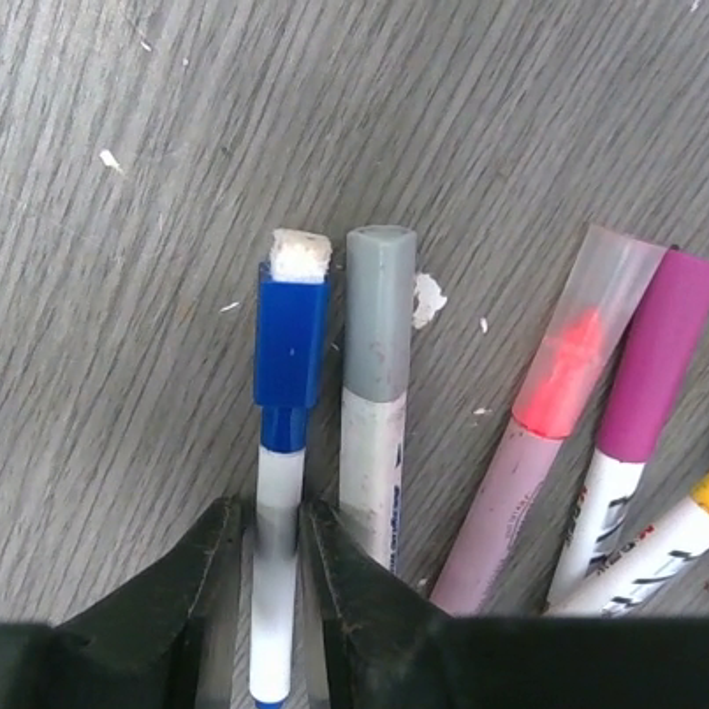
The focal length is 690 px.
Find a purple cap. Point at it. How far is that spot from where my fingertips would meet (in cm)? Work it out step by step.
Where the fingertips would meet: at (268, 513), depth ≈ 14.9 cm
Purple cap: at (669, 317), depth ≈ 12.5 cm
Ahead = object depth - fingertip depth = 12.5 - 14.9 = -2.4 cm
Right of the fingertips ≈ 7.3 cm
Down from the fingertips ≈ -3.8 cm
Distance = sqrt(ahead^2 + right^2 + down^2) = sqrt((-2.4)^2 + 7.3^2 + (-3.8)^2) = 8.6 cm
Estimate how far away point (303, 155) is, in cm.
12.0
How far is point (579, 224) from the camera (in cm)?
12.6
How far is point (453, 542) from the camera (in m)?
0.157
